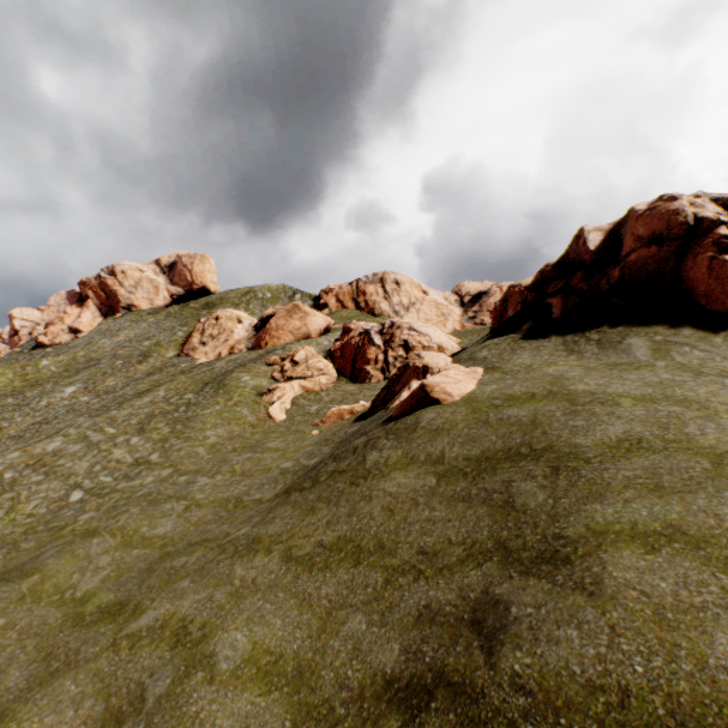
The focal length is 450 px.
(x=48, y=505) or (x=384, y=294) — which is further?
(x=384, y=294)

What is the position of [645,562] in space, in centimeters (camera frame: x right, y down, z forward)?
(445, 317, 720)

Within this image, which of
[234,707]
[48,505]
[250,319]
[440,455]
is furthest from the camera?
[250,319]

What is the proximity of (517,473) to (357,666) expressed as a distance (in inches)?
231

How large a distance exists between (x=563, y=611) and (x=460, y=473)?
567 cm

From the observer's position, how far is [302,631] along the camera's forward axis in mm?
9186

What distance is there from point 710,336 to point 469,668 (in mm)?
15705

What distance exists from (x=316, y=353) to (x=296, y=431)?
1459 centimetres

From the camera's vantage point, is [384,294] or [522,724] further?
[384,294]

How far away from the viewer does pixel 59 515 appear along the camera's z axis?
2236cm

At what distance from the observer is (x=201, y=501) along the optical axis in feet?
63.5

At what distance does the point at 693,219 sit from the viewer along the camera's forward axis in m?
19.0

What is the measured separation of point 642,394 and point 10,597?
2067cm

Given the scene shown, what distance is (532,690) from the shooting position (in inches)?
232

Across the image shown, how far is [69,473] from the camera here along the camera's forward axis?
90.0ft

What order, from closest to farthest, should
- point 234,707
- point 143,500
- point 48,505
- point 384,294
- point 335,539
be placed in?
1. point 234,707
2. point 335,539
3. point 143,500
4. point 48,505
5. point 384,294

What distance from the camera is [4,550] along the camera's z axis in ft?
63.3

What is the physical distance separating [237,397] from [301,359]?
21.8 ft

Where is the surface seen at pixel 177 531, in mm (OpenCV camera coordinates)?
(-7103, 6365, 16530)

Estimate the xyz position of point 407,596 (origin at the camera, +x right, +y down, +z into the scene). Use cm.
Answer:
(87, 479, 909)

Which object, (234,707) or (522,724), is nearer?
(522,724)

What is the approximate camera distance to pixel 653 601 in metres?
6.48

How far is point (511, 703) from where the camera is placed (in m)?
5.86
